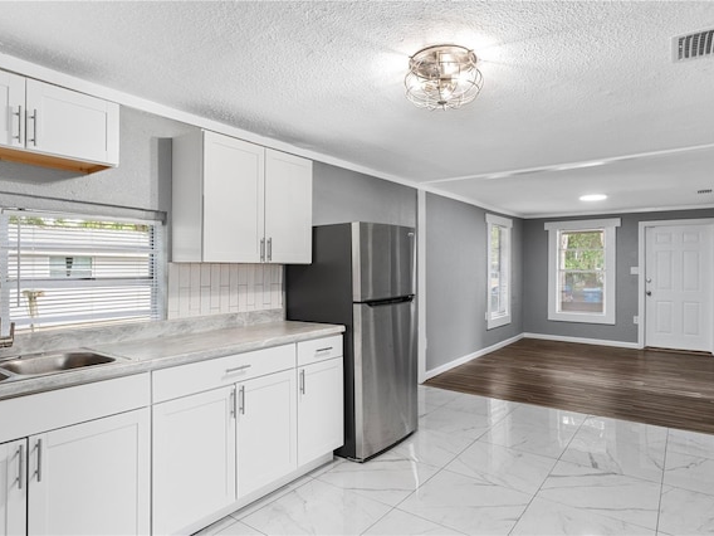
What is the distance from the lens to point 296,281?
11.5 feet

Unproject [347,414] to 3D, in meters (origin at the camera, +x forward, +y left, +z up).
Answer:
(3.18, 0.06, -1.00)

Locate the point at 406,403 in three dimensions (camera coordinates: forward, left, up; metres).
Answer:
(3.52, -0.38, -1.02)

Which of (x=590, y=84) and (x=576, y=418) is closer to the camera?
(x=590, y=84)

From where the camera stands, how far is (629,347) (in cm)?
717

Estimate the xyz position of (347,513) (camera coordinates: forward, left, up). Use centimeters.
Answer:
(248, 5, -131)

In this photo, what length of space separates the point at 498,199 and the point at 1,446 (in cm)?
583

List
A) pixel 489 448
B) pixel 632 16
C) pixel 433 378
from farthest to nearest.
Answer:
pixel 433 378, pixel 489 448, pixel 632 16

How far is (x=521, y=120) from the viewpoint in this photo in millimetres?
3003

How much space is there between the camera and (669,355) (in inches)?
259

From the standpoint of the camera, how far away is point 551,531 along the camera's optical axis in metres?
2.29

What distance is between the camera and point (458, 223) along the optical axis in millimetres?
6056

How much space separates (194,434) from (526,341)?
6638 mm

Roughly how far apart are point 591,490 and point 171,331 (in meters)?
2.66

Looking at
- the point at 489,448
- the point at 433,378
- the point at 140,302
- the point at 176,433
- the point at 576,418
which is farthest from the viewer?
the point at 433,378

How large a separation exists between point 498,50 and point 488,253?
5.03 m

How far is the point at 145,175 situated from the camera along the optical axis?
2.71m

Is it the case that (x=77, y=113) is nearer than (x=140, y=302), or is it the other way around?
(x=77, y=113)

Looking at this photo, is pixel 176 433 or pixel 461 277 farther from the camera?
pixel 461 277

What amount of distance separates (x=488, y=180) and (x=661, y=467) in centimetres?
305

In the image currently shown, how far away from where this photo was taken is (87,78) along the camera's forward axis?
2.38 metres

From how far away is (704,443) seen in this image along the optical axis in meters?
3.38

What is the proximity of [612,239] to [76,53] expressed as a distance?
7.47m
